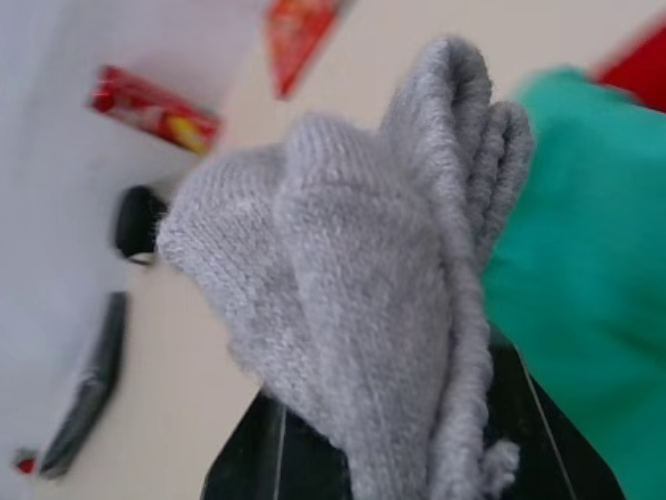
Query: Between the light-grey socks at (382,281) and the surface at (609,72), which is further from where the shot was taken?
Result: I'd go with the surface at (609,72).
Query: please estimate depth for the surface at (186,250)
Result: It's about 7.4cm away.
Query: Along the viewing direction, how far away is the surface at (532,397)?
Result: 6.7cm from the camera.
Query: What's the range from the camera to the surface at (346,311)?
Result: Around 6.1cm.
